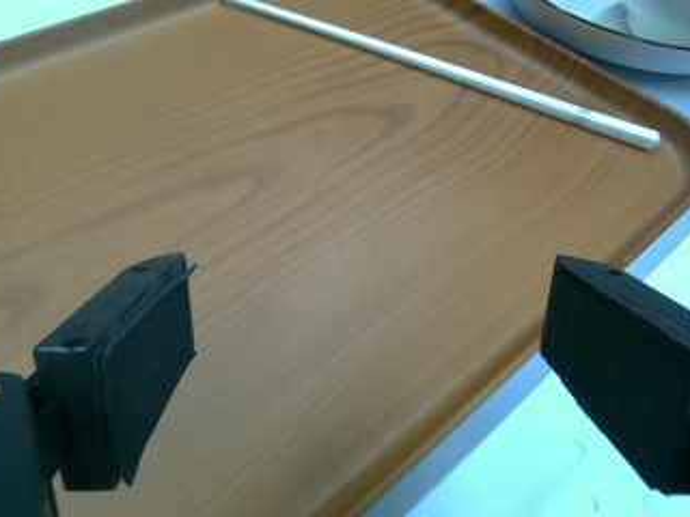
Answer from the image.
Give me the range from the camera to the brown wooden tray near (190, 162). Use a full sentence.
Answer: Along the camera's viewing axis, the brown wooden tray near (190, 162) is 19.9 centimetres out.
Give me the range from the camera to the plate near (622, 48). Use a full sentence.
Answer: Along the camera's viewing axis, the plate near (622, 48) is 23.7 centimetres out.
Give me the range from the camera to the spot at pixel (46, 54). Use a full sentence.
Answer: Along the camera's viewing axis, the spot at pixel (46, 54) is 23.0 centimetres out.
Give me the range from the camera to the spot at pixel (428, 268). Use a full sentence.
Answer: Along the camera's viewing axis, the spot at pixel (428, 268) is 17.8 centimetres out.
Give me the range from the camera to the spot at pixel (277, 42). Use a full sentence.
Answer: Along the camera's viewing axis, the spot at pixel (277, 42) is 25.3 centimetres out.
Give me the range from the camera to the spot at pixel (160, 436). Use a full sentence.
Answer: Along the camera's viewing axis, the spot at pixel (160, 436) is 13.6 centimetres out.
